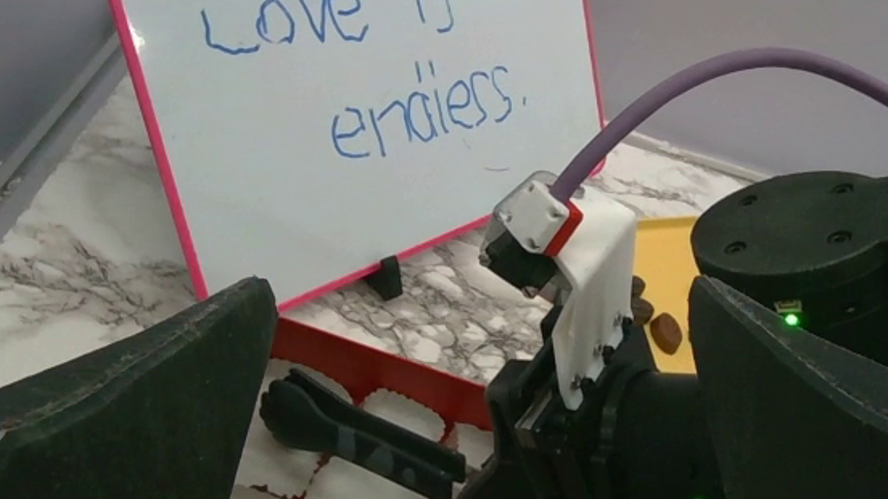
- What distance is the red tray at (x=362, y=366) from the robot's fingertips?
A) 142.0 cm B) 31.4 cm C) 302.0 cm D) 66.8 cm
- B
